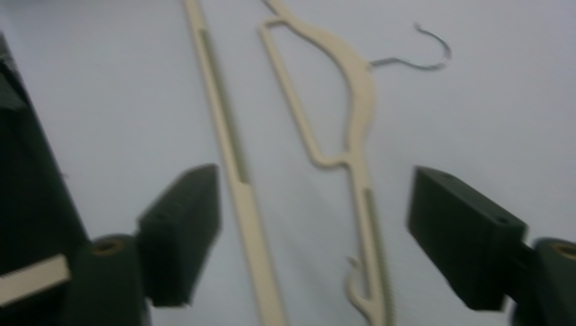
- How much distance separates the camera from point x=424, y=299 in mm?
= 168
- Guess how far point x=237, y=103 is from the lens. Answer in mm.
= 225
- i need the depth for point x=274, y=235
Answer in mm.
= 182
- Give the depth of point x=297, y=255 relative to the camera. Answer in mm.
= 177
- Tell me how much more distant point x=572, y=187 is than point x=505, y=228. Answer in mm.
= 132
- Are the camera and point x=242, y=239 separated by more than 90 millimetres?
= yes
